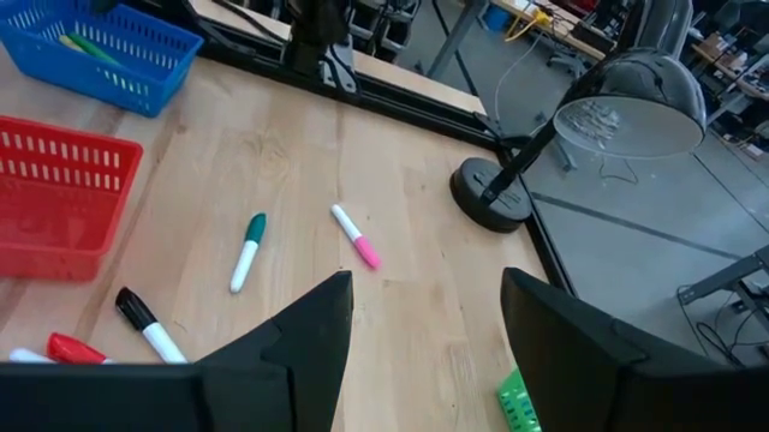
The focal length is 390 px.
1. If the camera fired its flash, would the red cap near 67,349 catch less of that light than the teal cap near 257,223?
no
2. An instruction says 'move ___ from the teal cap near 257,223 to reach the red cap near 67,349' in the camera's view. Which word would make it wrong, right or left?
right
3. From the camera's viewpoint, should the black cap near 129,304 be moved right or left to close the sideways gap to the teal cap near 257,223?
right
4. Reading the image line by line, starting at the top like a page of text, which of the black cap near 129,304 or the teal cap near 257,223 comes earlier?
the teal cap
